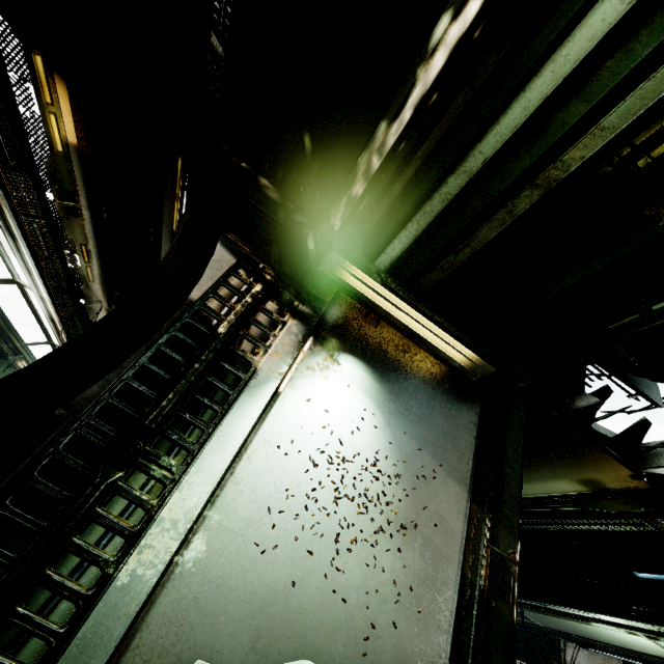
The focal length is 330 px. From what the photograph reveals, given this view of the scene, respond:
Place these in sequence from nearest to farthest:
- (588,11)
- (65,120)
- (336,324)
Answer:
(588,11), (336,324), (65,120)

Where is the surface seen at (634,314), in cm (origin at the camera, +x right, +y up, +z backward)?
(225, 13, -246)

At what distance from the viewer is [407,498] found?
2.18 m

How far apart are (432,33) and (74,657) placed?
3288 mm

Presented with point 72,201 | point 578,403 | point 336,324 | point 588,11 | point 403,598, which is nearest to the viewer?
point 588,11

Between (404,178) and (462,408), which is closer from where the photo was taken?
(404,178)

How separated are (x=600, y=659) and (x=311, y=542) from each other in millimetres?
13528

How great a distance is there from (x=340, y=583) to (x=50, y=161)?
279 inches

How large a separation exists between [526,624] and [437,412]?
13.1 m

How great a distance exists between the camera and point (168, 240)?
584cm

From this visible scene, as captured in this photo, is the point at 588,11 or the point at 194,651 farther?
the point at 194,651

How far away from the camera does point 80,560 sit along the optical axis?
1405mm

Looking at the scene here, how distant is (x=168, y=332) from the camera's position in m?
2.00

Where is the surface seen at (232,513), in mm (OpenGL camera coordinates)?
(-514, -938, -1721)

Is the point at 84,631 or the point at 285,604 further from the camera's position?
the point at 285,604

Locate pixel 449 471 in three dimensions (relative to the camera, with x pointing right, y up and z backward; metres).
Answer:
(0.86, -1.02, -2.42)

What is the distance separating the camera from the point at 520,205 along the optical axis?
72.6 inches

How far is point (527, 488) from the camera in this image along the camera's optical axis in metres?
4.88

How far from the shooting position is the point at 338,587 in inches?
69.9

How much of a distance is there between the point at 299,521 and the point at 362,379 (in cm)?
102

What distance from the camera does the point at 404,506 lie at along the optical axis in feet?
7.04

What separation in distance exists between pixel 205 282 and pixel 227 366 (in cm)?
61

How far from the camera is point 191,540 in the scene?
1.60 metres
